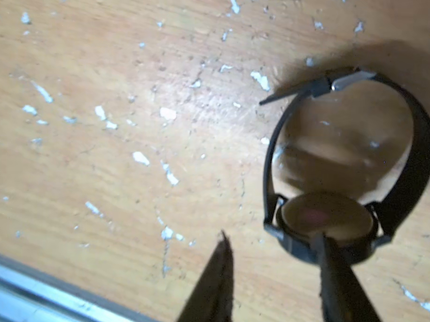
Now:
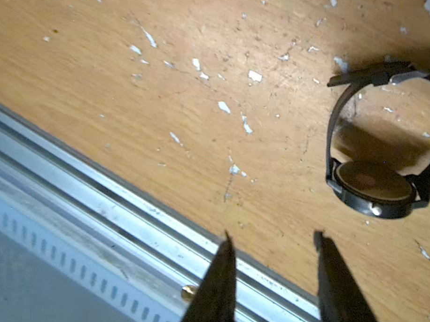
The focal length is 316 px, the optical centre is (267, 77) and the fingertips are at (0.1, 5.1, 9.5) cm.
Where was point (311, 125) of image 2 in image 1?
[243, 159]
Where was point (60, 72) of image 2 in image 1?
out of view
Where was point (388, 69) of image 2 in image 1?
[330, 75]
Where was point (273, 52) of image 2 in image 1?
[182, 81]
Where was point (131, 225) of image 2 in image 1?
out of view
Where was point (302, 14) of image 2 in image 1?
[205, 29]
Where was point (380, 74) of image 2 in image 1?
[318, 82]
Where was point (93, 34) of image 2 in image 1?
out of view
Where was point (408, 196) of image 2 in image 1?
[370, 231]
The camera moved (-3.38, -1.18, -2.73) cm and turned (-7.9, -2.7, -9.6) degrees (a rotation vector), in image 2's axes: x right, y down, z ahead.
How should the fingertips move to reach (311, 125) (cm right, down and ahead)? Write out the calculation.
In image 1: (243, 159)
Lens distortion: small
Without the rotation = (243, 159) rotated by (7.9, 2.7, 9.6) degrees = (249, 110)
Parallax in x = 249 - 311 = -62 px
Pixels from centre = 249 - 267 = -18 px
Depth = (focal length * move right - pixels from centre * move ahead) / parallax = (316 * (-3.38) - (-18) * (-2.73)) / (-62) = (-1068.08 - 49.14) / (-62) = -1117.22 / (-62) = 18.0 cm
Right of the camera = (x - centre x) * depth / focal length = (311 - 267) * 18.0 / 316 = 2.5 cm
Down from the camera = (y - centre y) * depth / focal length = (125 - 77) * 18.0 / 316 = 2.7 cm
From the fingertips = (right, down, depth) - fingertips = (2.5, 2.7, 18.0) - (0.1, 5.1, 9.5) = (2.4, -2.4, 8.5) cm
Is that point where the fingertips would close? no
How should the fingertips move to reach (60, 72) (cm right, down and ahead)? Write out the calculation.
In image 1: out of view, so can't triangulate
Estimated depth ~ 22.6 cm
Right of the camera = (x - centre x) * depth / focal length = (60 - 267) * 22.6 / 316 = -14.8 cm
Down from the camera = (y - centre y) * depth / focal length = (72 - 77) * 22.6 / 316 = -0.4 cm
From the fingertips = (right, down, depth) - fingertips = (-14.8, -0.4, 22.6) - (0.1, 5.1, 9.5) = (-14.9, -5.5, 13.1) cm
Is that point where the fingertips would close? no
